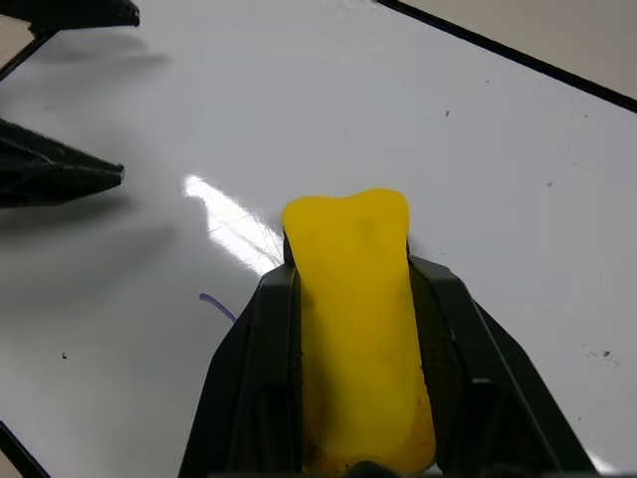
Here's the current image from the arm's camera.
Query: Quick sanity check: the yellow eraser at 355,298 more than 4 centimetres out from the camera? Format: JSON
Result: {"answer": true}
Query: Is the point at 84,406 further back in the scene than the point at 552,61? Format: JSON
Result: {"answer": false}
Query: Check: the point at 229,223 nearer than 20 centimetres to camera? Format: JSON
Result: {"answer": true}
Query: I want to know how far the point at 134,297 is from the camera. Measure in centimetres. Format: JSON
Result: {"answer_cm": 12.1}
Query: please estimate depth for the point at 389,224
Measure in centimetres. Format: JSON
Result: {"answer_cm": 10.1}
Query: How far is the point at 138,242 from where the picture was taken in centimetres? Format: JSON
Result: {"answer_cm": 12.7}
